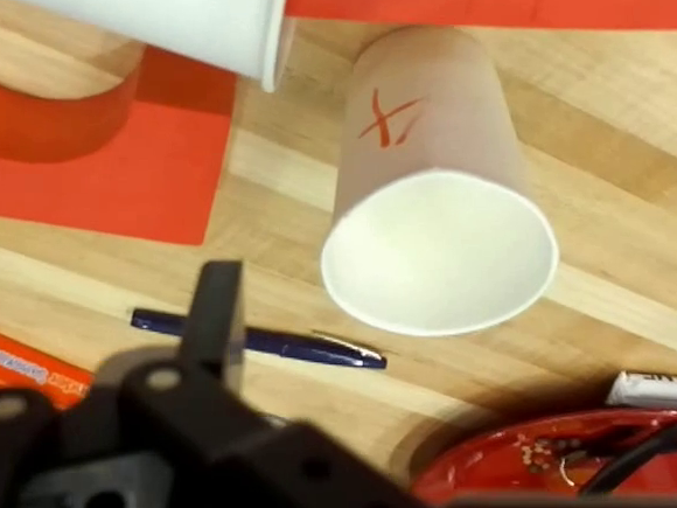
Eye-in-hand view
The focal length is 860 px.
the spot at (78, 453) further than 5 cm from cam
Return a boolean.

true

